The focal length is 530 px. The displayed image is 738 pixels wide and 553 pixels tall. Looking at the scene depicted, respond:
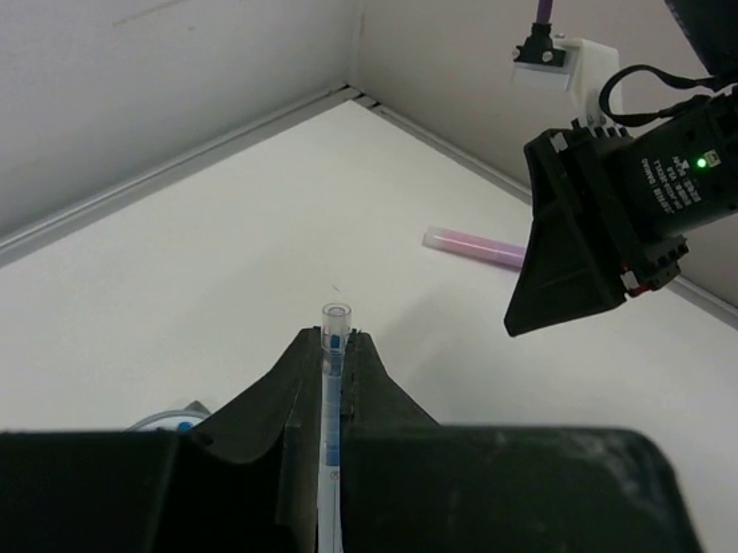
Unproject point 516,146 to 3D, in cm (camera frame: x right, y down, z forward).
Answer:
(20.1, -17.7, 71.9)

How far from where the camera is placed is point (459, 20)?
67.3 cm

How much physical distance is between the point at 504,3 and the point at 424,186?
240mm

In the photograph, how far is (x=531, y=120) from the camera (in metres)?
0.69

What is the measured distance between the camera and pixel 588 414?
45.0 cm

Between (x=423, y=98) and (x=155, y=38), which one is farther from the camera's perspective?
(x=423, y=98)

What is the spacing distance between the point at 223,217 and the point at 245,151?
0.12 meters

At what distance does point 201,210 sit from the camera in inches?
21.09

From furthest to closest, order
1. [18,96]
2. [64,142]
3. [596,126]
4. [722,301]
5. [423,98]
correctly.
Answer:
[423,98] → [722,301] → [64,142] → [18,96] → [596,126]

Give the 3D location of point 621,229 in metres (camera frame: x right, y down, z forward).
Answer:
(0.127, -0.024, 0.267)

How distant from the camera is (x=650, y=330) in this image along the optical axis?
1.736ft

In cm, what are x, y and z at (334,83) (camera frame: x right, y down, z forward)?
(-5.2, -29.2, 79.2)

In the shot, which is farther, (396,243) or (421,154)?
(421,154)

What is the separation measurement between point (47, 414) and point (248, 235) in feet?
0.77

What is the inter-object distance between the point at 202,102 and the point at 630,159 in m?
0.50

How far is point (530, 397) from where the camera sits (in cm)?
45.2

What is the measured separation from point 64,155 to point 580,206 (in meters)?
0.48

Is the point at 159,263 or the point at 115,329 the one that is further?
the point at 159,263

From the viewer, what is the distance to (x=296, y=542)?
0.08 meters

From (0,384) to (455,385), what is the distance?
0.35 meters

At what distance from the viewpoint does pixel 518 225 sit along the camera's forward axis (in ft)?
1.99

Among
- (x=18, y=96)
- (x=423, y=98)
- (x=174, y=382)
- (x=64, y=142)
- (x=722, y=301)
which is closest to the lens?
(x=174, y=382)

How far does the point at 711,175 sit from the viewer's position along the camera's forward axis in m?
0.24
